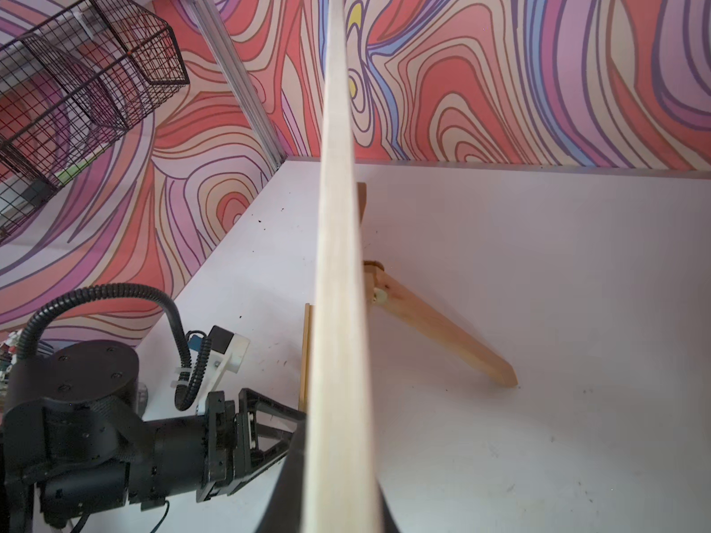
1. In this photo, does the point at x=51, y=79 lie less than 20 centimetres from the point the shot was taken from?
no
2. Which lies at the greater depth: the point at x=601, y=216 or the point at x=445, y=81?
the point at x=445, y=81
3. If I'm looking through this camera, how far away is the point at x=185, y=191? I need it in centimetres.
60.8 centimetres
4. So which is further, the point at x=574, y=190 or the point at x=607, y=380?
the point at x=574, y=190
